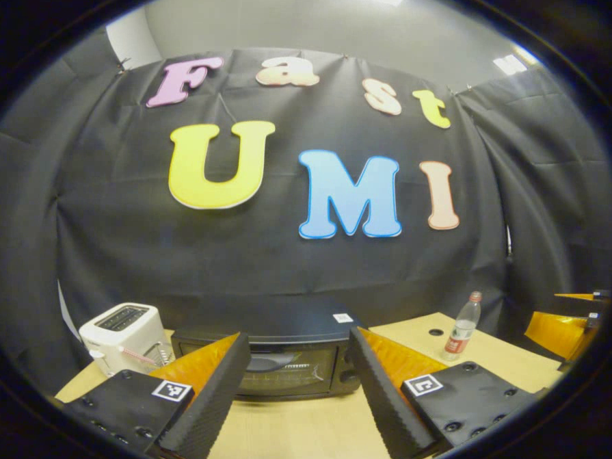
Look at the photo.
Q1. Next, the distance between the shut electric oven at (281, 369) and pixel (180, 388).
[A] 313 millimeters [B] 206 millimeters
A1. A

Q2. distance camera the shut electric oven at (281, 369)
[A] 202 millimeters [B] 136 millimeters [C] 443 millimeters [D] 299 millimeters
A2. D

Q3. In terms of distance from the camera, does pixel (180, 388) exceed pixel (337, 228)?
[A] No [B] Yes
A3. A

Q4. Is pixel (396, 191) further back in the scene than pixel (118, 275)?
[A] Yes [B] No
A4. A

